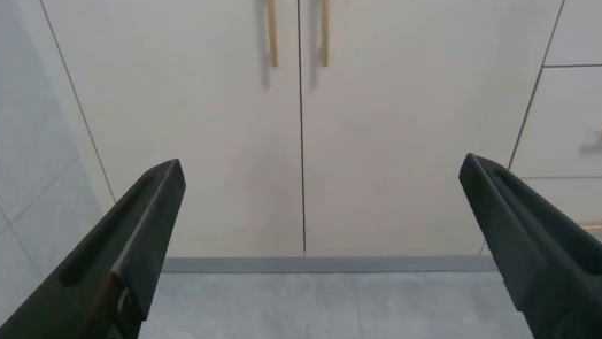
> Is the distance from the camera to the spot at (444, 169) smaller than the distance from the camera to the spot at (115, 77)?
Options: Yes | No
No
> Is the distance from the camera to the spot at (20, 120) smaller than the distance from the camera to the spot at (222, 182)?
Options: No | Yes
Yes
> Is the distance from the camera to the spot at (100, 123) smaller than the distance from the camera to the spot at (300, 223)?
Options: Yes | No
Yes
> depth from camera for the spot at (339, 39)
Options: 152.2 centimeters | 96.3 centimeters | 61.0 centimeters | 38.6 centimeters
61.0 centimeters
